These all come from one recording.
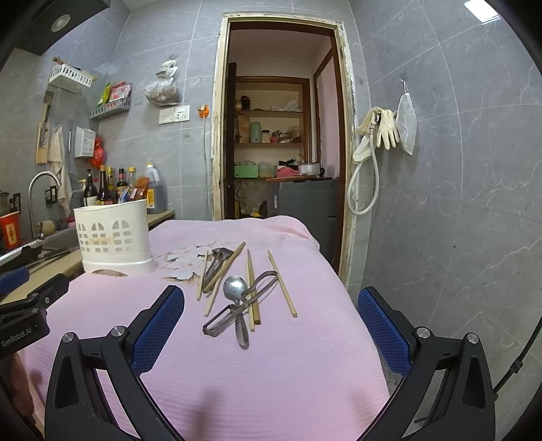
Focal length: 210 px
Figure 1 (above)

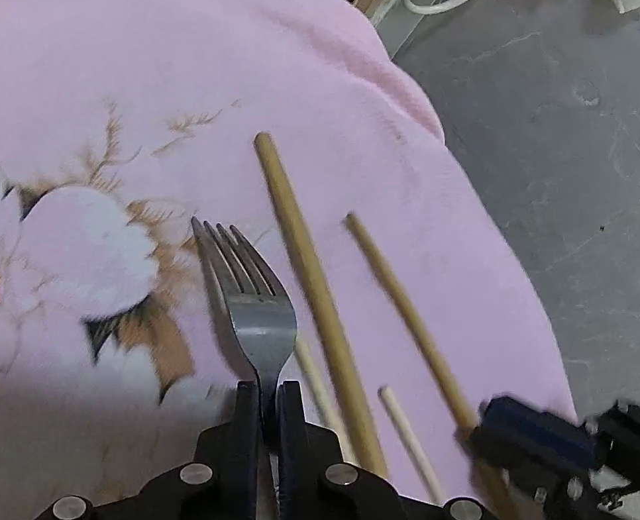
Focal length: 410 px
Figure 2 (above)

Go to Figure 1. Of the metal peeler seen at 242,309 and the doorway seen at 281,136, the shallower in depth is the metal peeler.
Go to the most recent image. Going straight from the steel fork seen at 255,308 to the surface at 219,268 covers 1.9 cm.
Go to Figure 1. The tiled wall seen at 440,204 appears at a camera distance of 54.4 cm.
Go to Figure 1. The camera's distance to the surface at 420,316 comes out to 61.6 cm.
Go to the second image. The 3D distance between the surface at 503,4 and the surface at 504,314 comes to 76.6 cm.
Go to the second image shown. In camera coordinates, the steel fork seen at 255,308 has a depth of 13.1 cm.
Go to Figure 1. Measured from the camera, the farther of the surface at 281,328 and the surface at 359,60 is the surface at 359,60.
